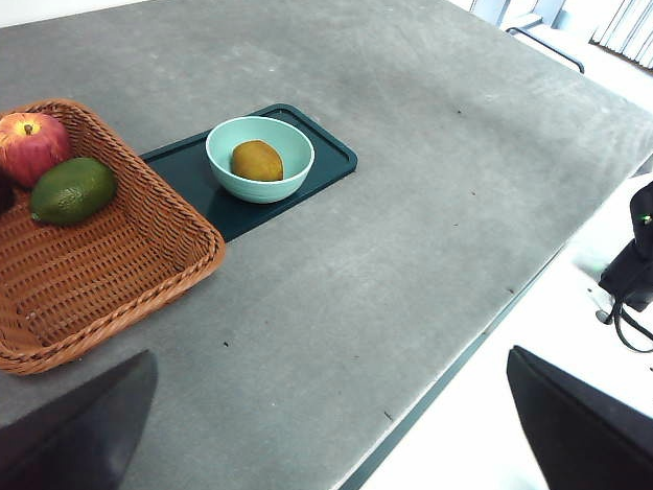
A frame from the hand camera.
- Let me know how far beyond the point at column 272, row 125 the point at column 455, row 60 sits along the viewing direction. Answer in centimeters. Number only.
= 31.3
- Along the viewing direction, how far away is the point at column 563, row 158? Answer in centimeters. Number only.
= 73.6
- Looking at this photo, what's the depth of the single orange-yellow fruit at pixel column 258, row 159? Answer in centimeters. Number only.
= 53.7
